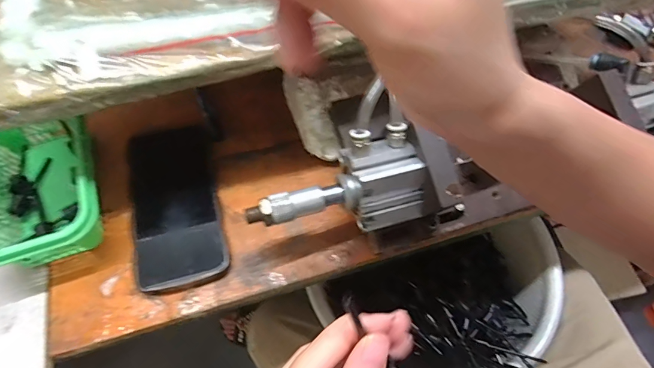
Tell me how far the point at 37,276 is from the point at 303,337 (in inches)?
12.38

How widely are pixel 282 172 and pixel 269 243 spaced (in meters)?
0.08

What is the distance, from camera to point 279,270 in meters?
0.34

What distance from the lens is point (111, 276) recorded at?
0.33 m

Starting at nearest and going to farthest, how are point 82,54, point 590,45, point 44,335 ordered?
point 82,54 → point 44,335 → point 590,45

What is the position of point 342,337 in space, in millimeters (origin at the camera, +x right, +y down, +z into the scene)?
(7, 67, 168)

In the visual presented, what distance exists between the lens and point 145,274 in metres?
0.33

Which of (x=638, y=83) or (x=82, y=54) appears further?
(x=638, y=83)

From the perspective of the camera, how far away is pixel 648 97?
33.6 cm

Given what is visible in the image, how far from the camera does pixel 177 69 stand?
0.27 meters

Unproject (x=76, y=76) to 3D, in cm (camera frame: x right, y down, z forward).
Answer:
(-16.9, -7.3, 25.9)

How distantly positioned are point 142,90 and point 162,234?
0.13 metres

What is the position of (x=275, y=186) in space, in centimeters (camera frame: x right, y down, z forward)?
(-5.2, 0.3, 38.5)

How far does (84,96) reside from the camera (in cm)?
26.3

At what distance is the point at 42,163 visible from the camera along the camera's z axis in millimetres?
371

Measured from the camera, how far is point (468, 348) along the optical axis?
0.48 meters

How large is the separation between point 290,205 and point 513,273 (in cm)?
48.4

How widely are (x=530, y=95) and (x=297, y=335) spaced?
1.495ft

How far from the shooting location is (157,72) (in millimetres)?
271

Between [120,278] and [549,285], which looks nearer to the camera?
[120,278]

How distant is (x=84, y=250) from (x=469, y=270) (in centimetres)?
48.4

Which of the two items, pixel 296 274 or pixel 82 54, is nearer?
pixel 82 54

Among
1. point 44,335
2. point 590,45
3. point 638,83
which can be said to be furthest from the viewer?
point 590,45
